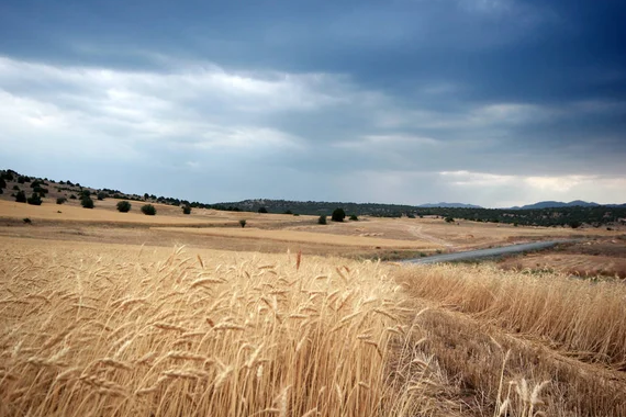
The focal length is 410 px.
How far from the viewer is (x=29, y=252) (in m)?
11.7

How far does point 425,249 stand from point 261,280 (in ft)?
135

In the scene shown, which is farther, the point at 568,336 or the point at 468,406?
the point at 568,336

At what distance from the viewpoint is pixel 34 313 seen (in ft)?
13.9

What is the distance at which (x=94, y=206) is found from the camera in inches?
2575

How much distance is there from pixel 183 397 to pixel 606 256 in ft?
131

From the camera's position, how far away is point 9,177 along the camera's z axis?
75.9m

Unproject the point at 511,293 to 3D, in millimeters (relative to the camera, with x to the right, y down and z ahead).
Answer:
(4837, 2081, 9944)

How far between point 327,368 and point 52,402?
2.09 meters

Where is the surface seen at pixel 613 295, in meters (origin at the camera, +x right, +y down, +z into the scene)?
(6.03, 1.76, 8.19)

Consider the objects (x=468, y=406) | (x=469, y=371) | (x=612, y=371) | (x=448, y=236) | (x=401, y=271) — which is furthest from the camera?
(x=448, y=236)

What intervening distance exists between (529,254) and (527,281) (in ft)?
103

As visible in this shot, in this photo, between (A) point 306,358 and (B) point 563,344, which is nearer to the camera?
(A) point 306,358

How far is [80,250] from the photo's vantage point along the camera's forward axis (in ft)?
61.0

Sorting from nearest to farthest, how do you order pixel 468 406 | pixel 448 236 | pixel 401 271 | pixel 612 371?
pixel 468 406
pixel 612 371
pixel 401 271
pixel 448 236

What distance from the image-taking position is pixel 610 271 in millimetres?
23786

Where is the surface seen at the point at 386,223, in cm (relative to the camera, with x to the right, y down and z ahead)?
(1402, 288, 7822)

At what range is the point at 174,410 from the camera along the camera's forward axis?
266 centimetres

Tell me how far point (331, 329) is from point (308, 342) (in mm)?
416

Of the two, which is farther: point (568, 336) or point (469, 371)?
point (568, 336)

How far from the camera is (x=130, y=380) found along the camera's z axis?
2661mm

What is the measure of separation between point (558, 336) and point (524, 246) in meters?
43.5

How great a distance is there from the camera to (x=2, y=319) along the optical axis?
12.4ft
